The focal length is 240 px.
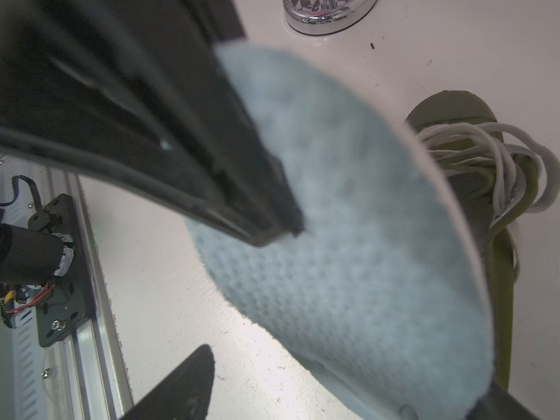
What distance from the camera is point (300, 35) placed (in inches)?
13.92

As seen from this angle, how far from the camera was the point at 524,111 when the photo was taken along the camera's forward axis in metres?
0.229

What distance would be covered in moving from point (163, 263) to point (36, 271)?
0.164 m

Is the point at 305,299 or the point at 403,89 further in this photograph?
the point at 403,89

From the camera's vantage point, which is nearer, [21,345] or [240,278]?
[240,278]

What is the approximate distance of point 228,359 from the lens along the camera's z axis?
234mm

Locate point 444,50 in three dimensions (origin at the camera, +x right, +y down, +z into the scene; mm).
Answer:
(202, -182, 279)

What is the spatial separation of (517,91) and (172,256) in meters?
0.425

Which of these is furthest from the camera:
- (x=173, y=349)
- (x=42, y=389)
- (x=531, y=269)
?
(x=42, y=389)

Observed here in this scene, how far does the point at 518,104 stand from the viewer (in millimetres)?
233

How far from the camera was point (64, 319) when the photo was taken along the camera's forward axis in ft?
0.998

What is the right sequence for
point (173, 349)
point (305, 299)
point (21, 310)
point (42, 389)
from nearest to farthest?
1. point (305, 299)
2. point (173, 349)
3. point (42, 389)
4. point (21, 310)

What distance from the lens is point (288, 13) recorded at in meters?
0.364

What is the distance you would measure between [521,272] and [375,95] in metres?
0.224

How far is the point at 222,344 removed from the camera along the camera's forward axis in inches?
9.47

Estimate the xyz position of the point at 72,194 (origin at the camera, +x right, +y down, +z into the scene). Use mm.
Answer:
(-320, -22, 389)

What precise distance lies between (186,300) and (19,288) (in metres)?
0.248

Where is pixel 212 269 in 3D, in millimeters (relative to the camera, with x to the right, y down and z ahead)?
(-20, 17, 71)

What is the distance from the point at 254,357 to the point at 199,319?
72 mm

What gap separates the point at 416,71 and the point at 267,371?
0.355 metres

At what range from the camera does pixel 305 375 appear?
209 millimetres

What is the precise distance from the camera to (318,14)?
33.8 cm

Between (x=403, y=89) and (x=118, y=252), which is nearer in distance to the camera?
(x=403, y=89)
